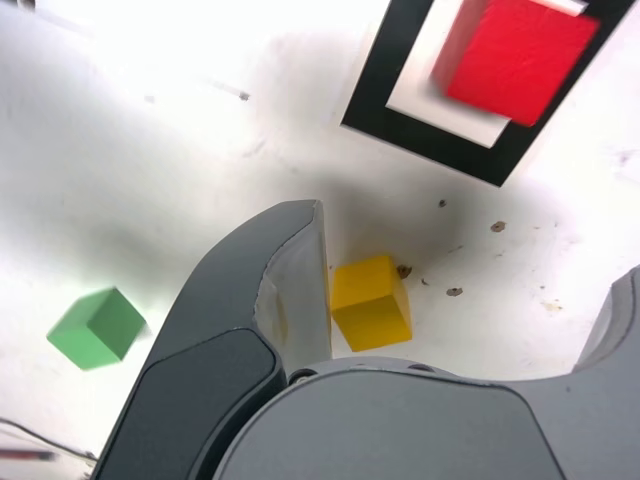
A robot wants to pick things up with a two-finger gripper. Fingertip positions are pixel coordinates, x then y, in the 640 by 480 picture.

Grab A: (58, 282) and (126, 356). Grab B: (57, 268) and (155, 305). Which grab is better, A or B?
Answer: A

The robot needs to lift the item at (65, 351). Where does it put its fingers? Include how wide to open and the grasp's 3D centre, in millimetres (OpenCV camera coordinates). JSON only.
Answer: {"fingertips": [[58, 297], [151, 327]], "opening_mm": 71, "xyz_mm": [-161, 55, 295]}

